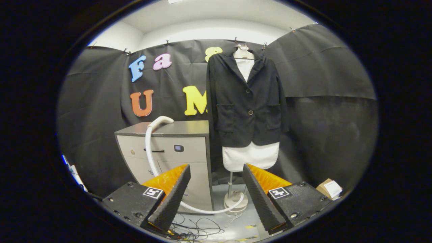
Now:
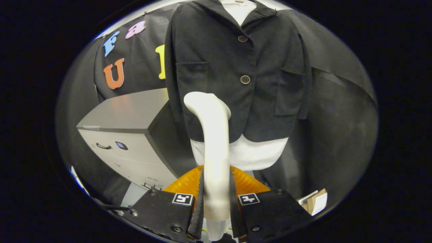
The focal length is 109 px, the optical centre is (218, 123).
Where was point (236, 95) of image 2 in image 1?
[247, 120]
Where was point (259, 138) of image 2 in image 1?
[261, 143]
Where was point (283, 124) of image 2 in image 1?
[273, 134]
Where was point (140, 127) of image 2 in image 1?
[202, 133]
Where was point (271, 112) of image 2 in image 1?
[265, 127]
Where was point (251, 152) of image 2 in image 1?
[258, 152]
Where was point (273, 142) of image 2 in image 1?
[270, 146]
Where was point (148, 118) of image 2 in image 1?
[205, 130]
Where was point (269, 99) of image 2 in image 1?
[263, 121]
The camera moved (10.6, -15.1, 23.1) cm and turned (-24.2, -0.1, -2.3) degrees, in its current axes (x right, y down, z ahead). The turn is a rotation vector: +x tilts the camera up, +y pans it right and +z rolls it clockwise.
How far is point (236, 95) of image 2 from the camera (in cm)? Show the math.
In image 1: (247, 120)
Lens distortion: too large to triangulate
Depth by eye ≈ 24.8 cm
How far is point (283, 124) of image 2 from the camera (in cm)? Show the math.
In image 1: (273, 134)
Lens distortion: too large to triangulate
Depth by eye ≈ 27.7 cm
